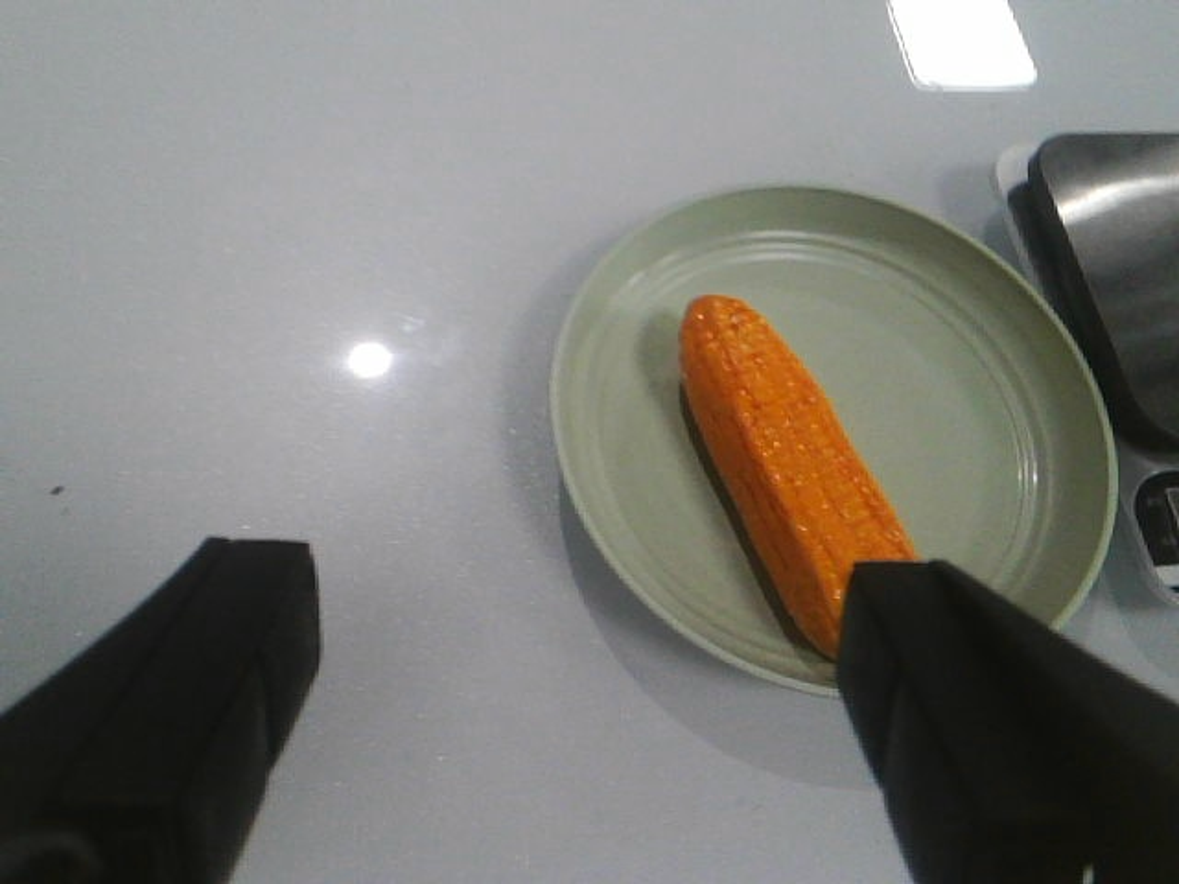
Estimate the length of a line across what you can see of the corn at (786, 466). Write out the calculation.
Physical span: about 4.2 cm
Edges: (732, 497), (845, 434)
Span in pixels = sqrt((845 - 732)^2 + (497 - 434)^2) = 129 px
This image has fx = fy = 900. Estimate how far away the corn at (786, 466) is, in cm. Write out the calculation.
Distance from the camera = focal length * physical span / span in pixels = 900 * 4.2 / 129 = 29.3 cm
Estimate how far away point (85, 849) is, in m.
0.067
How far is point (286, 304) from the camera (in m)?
0.347
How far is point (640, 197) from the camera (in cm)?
38.8
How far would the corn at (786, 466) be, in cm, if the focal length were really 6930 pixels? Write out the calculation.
Distance from the camera = focal length * physical span / span in pixels = 6930 * 4.2 / 129 = 225.6 cm
